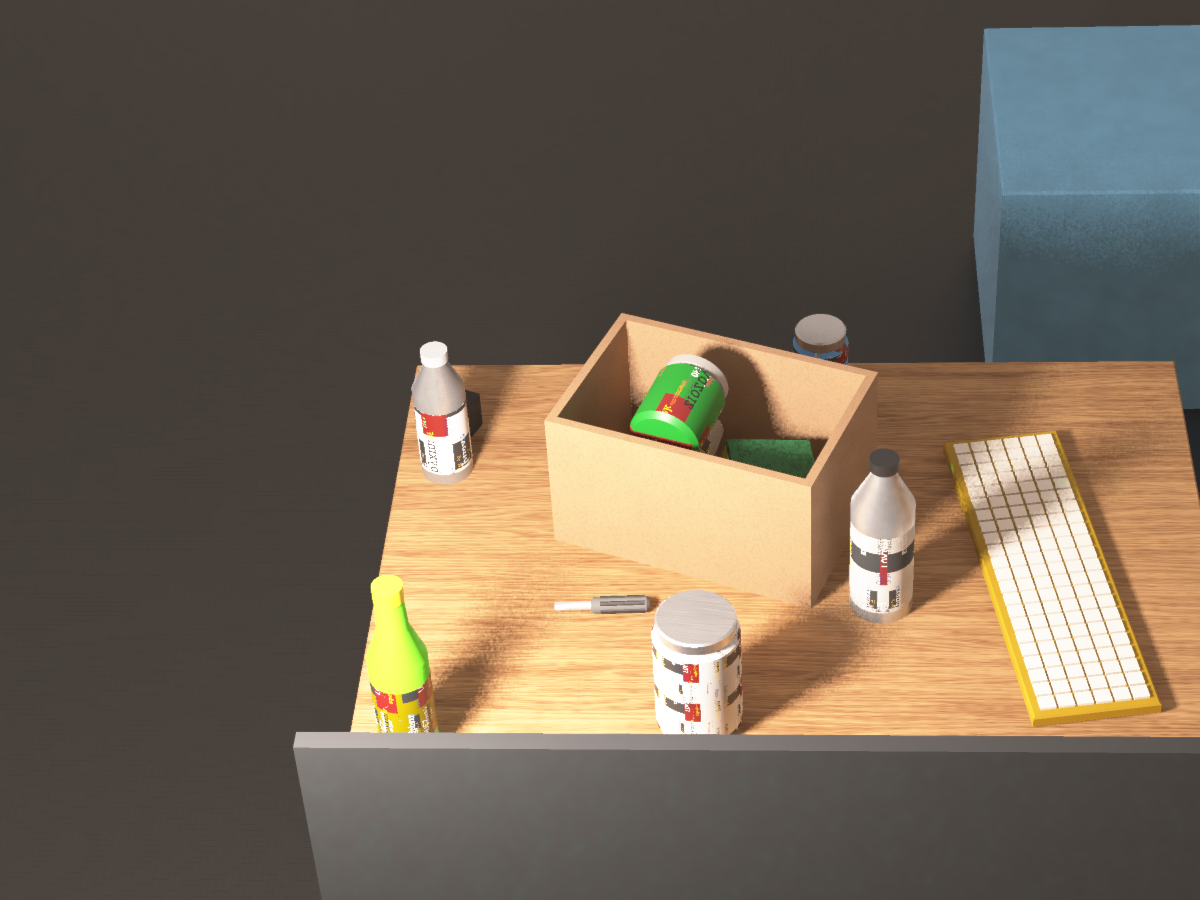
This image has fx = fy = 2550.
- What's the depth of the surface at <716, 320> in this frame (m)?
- 4.29 metres.
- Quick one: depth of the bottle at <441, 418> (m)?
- 2.82 metres.
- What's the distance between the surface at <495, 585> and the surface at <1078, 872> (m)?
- 0.71 metres.
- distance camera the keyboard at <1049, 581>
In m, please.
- 2.68 metres.
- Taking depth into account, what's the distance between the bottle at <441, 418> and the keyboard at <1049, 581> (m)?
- 0.68 metres.
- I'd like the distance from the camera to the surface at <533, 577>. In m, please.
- 2.76 metres.
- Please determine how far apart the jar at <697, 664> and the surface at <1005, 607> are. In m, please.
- 0.38 metres.
